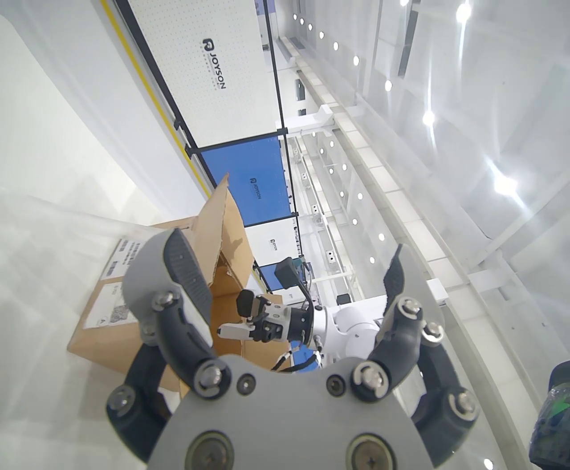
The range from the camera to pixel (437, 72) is 391.8 centimetres.
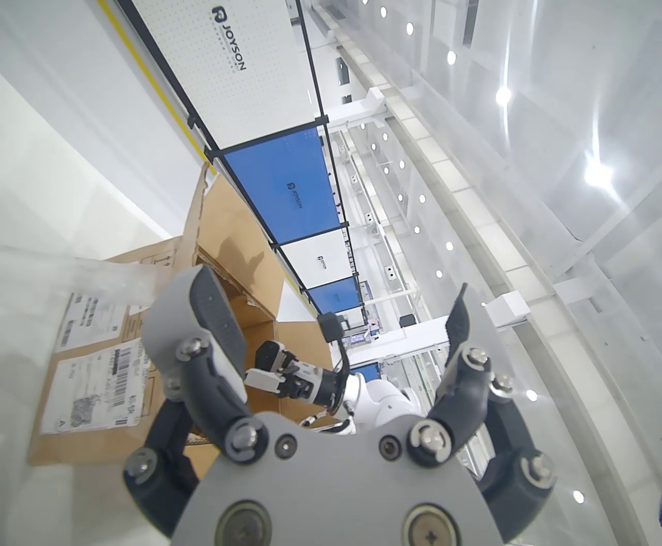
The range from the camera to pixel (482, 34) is 399.4 centimetres.
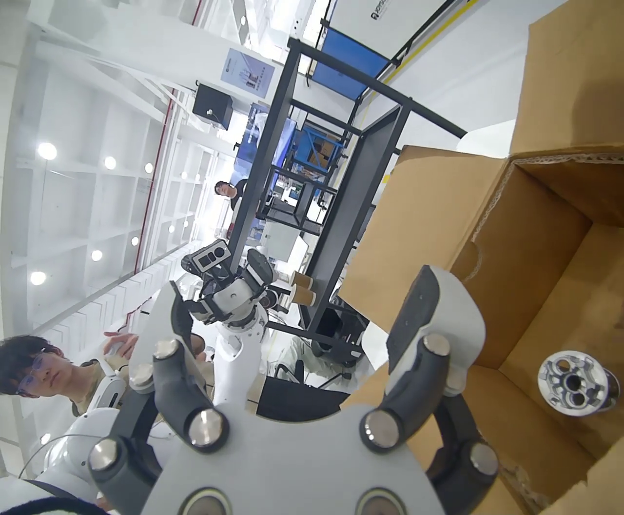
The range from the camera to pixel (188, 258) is 39.5 centimetres.
